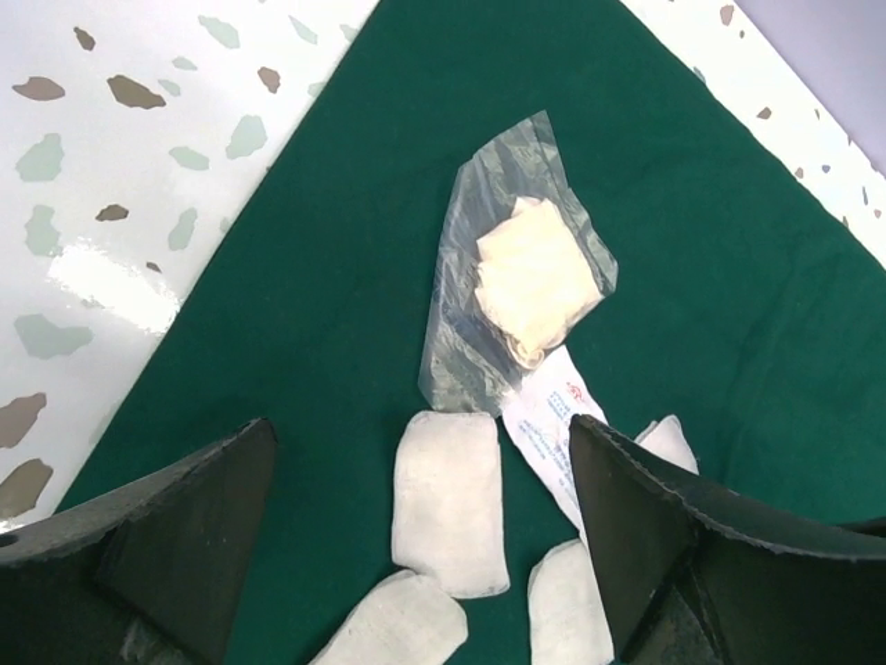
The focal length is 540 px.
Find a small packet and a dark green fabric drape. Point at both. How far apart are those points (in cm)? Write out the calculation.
Small packet: at (523, 263), depth ~ 26.4 cm
Dark green fabric drape: at (742, 322), depth ~ 34.0 cm
Gap across the image ~ 15.2 cm
Depth gap = 34.0 - 26.4 = 7.6 cm
Distance = sqrt(gap across the image**2 + depth gap**2) = sqrt(15.2**2 + 7.6**2) = 17.0 cm
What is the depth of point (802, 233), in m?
0.377
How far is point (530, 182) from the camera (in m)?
0.275
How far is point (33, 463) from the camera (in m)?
0.181
